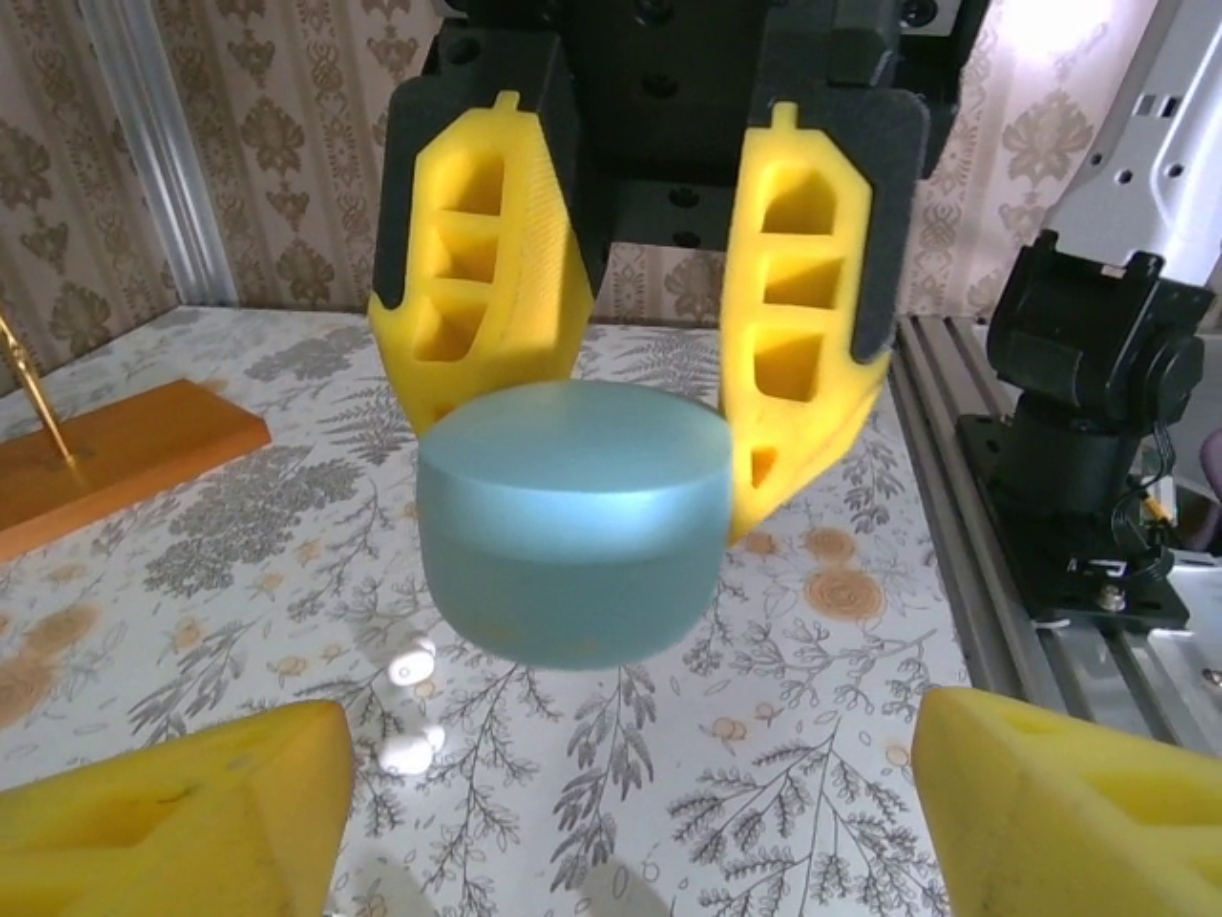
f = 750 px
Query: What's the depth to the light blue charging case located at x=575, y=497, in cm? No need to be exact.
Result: 8 centimetres
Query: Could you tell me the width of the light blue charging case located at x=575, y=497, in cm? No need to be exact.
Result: 4 centimetres
